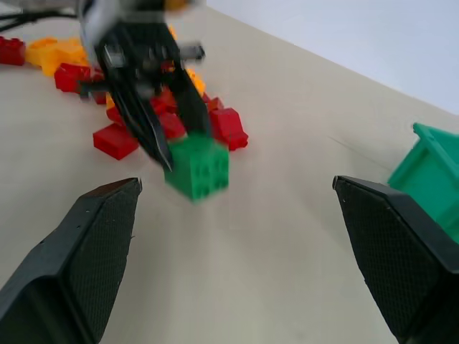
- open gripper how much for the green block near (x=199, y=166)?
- Roughly 0.040 m.
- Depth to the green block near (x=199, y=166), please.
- Roughly 0.188 m.
